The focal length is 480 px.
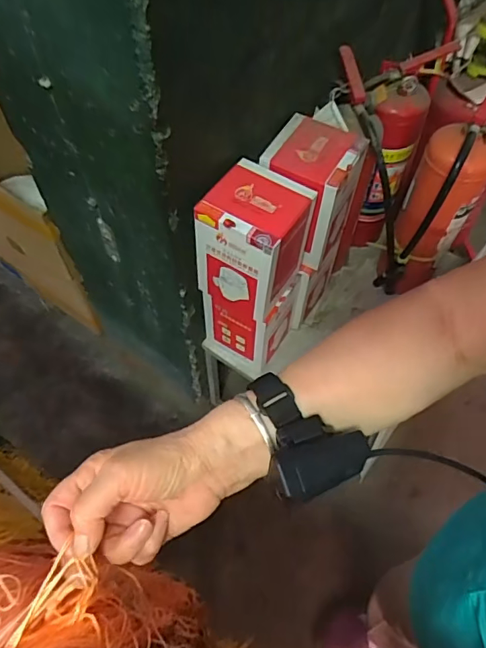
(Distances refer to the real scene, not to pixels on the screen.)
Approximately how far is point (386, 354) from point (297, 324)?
2.715ft

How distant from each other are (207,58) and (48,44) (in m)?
0.265

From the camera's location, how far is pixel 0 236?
148.8cm

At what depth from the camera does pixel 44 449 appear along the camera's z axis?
4.563 ft

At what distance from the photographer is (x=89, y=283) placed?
130.5 centimetres

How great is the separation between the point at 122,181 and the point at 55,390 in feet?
3.249

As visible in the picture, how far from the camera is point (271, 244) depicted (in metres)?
0.725

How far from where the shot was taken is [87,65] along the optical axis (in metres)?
0.616

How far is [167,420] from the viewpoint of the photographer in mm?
1504

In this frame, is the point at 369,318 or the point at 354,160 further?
the point at 354,160

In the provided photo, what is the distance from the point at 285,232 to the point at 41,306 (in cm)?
125.5

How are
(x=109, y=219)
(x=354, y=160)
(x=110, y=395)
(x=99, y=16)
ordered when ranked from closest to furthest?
(x=99, y=16), (x=354, y=160), (x=109, y=219), (x=110, y=395)

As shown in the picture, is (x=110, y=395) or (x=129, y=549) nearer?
(x=129, y=549)

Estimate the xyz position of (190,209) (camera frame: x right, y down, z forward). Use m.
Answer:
(-0.086, -0.188, 0.786)

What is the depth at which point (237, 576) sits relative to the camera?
123.9 centimetres

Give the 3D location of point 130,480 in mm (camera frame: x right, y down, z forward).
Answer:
(-73, 102, 315)

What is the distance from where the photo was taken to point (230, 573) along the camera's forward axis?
1237 mm

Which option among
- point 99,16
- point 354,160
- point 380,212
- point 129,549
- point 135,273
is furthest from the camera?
point 380,212

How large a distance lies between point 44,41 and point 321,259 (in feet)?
1.997

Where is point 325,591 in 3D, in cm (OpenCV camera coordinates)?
(21.4, 69.7, 126.5)

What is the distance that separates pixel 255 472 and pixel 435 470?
3.692 ft

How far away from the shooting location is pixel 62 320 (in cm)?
167.7

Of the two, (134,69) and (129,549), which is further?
(134,69)
